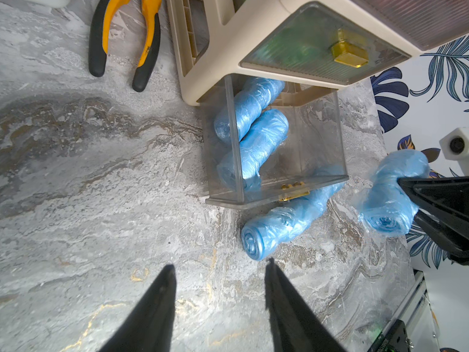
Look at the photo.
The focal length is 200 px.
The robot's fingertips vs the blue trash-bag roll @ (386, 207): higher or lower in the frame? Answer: lower
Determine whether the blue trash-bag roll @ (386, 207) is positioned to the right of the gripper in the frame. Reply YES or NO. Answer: YES
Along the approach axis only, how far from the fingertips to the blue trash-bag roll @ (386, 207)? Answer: 11.5 cm
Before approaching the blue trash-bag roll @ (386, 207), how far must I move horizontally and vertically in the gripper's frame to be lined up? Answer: 17.9 cm right / 5.5 cm down
